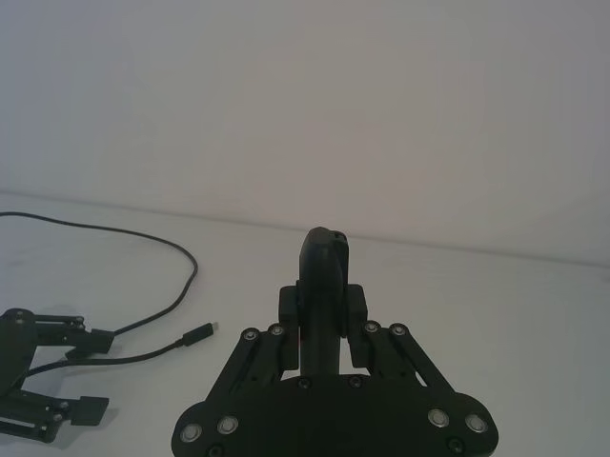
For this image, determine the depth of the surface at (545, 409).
I'd estimate 27.3 centimetres.

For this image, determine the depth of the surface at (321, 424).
I'd estimate 9.8 centimetres.

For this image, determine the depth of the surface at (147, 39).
I'd estimate 49.5 centimetres.

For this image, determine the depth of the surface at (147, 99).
I'd estimate 53.7 centimetres.

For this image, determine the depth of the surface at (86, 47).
I'd estimate 51.5 centimetres.

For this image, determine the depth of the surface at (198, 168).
I'd estimate 57.7 centimetres.

